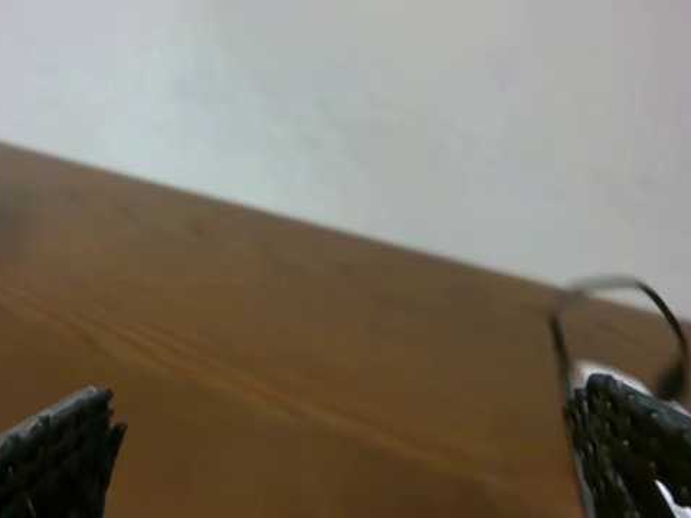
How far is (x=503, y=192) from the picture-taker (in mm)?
584

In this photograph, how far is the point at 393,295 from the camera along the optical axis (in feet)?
1.68

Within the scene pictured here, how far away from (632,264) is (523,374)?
271mm

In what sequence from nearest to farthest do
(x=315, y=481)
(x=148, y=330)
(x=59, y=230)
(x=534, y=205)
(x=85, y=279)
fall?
(x=315, y=481)
(x=148, y=330)
(x=85, y=279)
(x=59, y=230)
(x=534, y=205)

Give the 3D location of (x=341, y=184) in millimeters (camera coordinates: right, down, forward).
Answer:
(-5, -99, 625)

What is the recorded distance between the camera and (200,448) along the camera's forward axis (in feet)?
0.98

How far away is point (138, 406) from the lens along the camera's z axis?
0.32 metres

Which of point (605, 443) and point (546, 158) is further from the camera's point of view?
point (546, 158)

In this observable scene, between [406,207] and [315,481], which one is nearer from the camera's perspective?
[315,481]

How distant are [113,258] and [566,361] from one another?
1.551ft

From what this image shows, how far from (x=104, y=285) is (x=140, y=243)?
0.09m

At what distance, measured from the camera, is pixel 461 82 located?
0.54m

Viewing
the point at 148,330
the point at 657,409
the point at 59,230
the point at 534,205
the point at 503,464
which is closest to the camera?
the point at 657,409

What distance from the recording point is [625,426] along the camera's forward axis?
0.272 ft

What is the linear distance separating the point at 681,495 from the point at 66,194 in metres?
0.71

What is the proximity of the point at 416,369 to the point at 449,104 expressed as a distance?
32.2cm

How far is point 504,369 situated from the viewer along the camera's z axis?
425 mm

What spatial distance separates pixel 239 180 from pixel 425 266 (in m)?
0.29

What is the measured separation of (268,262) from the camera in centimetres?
53.5

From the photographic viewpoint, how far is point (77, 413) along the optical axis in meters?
0.08

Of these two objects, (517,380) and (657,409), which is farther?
(517,380)

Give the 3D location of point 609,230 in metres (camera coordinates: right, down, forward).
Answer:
(0.320, -0.034, 0.573)

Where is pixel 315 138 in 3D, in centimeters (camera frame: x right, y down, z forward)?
(-3.9, -15.7, 60.8)
